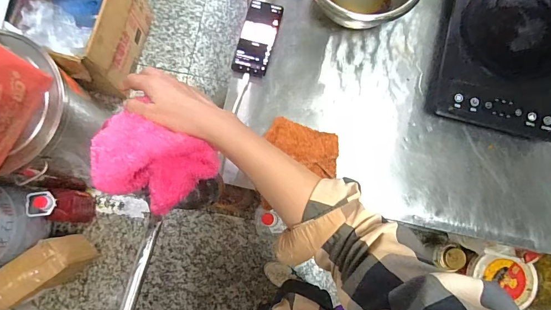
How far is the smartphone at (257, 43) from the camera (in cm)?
67.8
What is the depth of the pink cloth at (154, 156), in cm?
38.3
